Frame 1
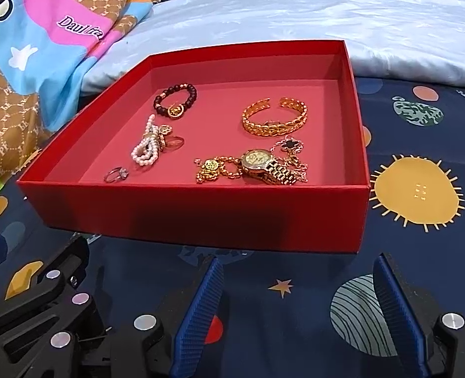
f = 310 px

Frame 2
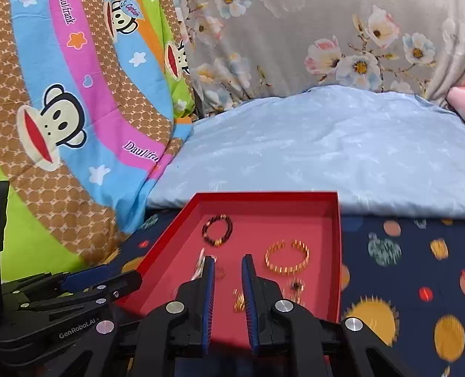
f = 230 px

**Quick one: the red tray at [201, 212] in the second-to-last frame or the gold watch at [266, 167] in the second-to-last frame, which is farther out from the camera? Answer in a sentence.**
When the gold watch at [266, 167] in the second-to-last frame and the red tray at [201, 212] in the second-to-last frame are compared by camera distance, the farther is the gold watch.

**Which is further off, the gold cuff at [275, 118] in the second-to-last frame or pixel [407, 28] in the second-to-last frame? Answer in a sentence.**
Of the two, the gold cuff at [275, 118] in the second-to-last frame and pixel [407, 28] in the second-to-last frame, the farther is pixel [407, 28] in the second-to-last frame.

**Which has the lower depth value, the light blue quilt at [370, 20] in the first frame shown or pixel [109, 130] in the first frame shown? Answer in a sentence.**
Measured from the camera, the closer of the light blue quilt at [370, 20] in the first frame shown and pixel [109, 130] in the first frame shown is pixel [109, 130] in the first frame shown.

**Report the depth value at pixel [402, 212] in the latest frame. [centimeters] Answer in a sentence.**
The z-distance from the camera to pixel [402, 212] in the latest frame is 28.3 centimetres.

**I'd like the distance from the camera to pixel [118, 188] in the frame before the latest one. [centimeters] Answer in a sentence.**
The camera sees pixel [118, 188] in the frame before the latest one at a depth of 16.0 centimetres.

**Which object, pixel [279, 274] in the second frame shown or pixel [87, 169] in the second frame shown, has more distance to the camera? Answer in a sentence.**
Looking at pixel [279, 274] in the second frame shown and pixel [87, 169] in the second frame shown, the one further back is pixel [87, 169] in the second frame shown.

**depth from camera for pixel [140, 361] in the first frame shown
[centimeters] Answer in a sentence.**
From where the picture was taken, pixel [140, 361] in the first frame shown is about 6.5 centimetres away.

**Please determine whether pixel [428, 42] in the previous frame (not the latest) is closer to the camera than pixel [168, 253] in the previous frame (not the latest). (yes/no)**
No.

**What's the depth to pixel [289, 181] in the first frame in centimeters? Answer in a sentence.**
Relative to the camera, pixel [289, 181] in the first frame sits at a depth of 20.0 centimetres.

